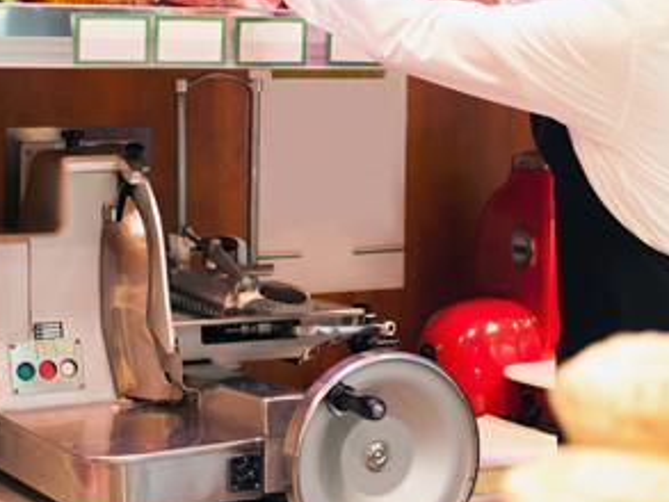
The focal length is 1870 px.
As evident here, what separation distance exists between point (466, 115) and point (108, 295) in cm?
124

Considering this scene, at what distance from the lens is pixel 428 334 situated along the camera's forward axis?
415cm

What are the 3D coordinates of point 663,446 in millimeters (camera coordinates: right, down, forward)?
(222, 132, 1264)

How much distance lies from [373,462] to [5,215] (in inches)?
38.6

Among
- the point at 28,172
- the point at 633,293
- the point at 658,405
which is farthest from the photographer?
the point at 28,172

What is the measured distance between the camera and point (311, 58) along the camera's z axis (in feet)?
11.6

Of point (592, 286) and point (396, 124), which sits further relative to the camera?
point (396, 124)

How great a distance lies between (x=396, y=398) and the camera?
3.42 m

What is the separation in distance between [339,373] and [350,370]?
0.07ft

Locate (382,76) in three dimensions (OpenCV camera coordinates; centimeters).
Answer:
(11, -40, 431)

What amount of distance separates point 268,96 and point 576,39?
130 centimetres

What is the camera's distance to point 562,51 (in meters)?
3.00

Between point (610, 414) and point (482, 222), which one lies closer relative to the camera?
point (610, 414)

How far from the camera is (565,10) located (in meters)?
3.00

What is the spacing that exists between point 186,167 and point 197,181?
0.18 feet

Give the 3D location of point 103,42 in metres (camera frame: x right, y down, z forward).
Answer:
(-0.41, -0.37, 3.29)

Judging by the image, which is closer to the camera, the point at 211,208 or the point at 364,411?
the point at 364,411

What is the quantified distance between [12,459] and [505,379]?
1.14m

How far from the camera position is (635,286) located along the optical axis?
10.5 feet

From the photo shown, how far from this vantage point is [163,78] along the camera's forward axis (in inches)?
159

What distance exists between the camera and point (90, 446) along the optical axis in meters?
3.25

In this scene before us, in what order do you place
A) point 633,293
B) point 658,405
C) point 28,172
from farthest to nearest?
1. point 28,172
2. point 633,293
3. point 658,405

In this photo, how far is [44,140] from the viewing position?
3.85 meters
